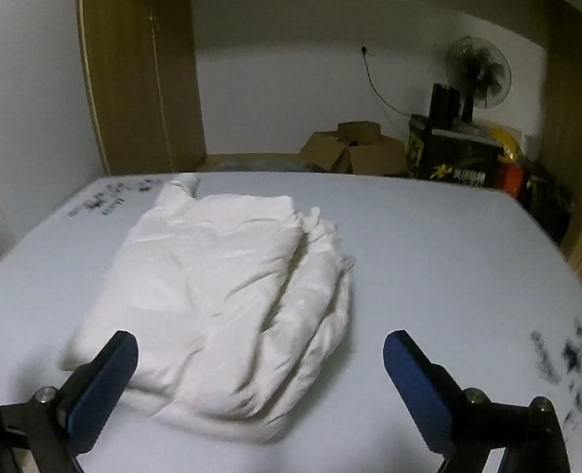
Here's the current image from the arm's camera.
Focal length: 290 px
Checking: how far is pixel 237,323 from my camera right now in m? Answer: 0.22
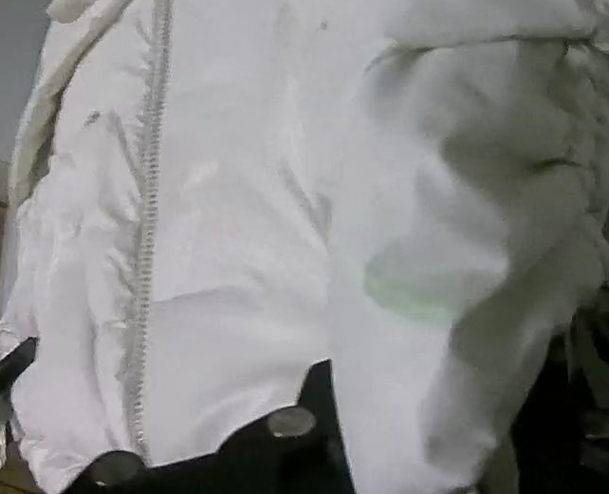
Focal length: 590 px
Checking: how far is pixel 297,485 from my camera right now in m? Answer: 0.08
